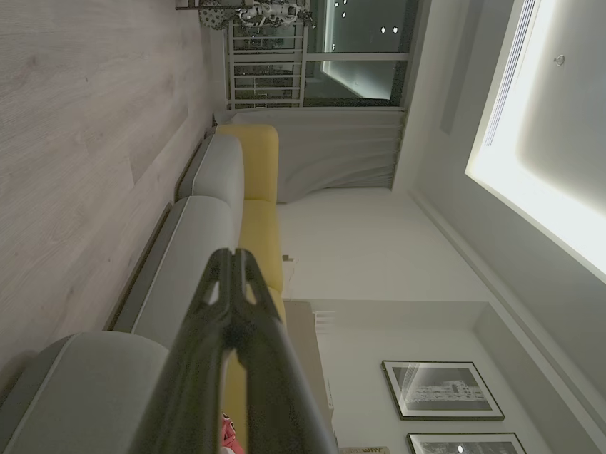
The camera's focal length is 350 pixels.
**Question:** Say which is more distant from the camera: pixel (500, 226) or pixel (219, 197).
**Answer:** Pixel (500, 226)

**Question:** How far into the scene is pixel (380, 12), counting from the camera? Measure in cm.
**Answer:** 382 cm

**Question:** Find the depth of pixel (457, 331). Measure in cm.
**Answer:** 301 cm

